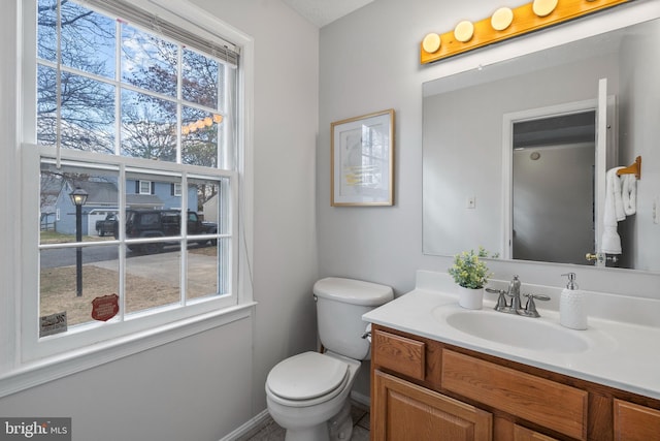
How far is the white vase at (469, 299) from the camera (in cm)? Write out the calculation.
Opposite edges: (458, 298), (483, 298)
True size: about 10.9 cm
Size in the image = 483 - 458 = 25 px
Focal length: about 300 px
Distance from the camera = focal length * true size / size in the image = 300 * 10.9 / 25 = 130.8 cm
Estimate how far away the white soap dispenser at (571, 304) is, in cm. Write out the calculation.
Opposite edges: (571, 272), (575, 330)
True size: about 21.1 cm
Size in the image = sqrt((575 - 571)^2 + (330 - 272)^2) = 58 px
Distance from the camera = focal length * true size / size in the image = 300 * 21.1 / 58 = 109.1 cm
